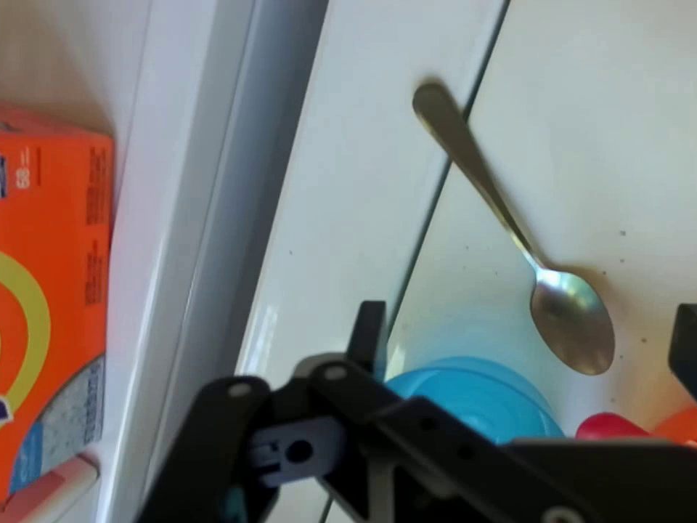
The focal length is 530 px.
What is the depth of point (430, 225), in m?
0.282
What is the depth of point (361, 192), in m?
0.288
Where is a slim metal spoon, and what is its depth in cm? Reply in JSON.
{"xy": [557, 290], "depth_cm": 27.0}
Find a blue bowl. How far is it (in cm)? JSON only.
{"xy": [488, 395], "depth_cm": 25.3}
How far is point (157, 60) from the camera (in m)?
0.298
